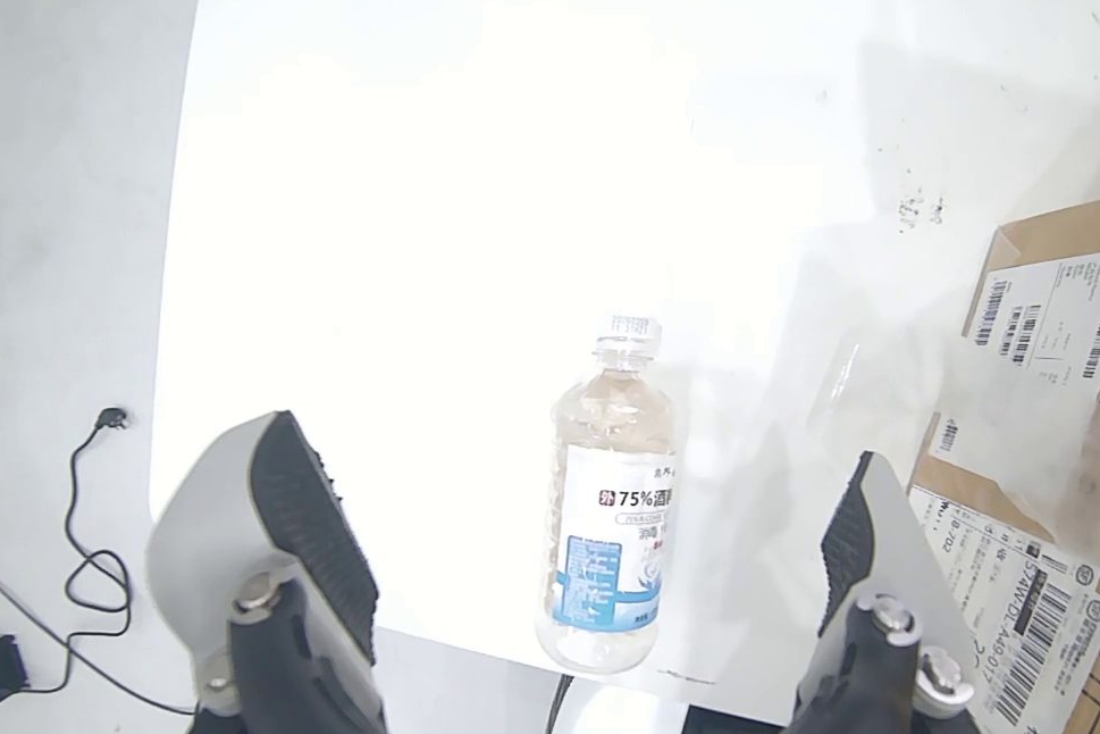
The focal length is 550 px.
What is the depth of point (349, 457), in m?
0.328
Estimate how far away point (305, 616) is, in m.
0.084
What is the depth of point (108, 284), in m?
0.942
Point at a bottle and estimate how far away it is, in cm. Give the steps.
Position in the image: (612, 518)
Endpoints: (597, 677), (625, 315)
Apparent span = sqrt((625 - 597)^2 + (677 - 315)^2) = 363 px
Physical span: about 18.1 cm
Depth = focal length * physical span / apparent span = 550 * 18.1 / 363 = 27.4 cm
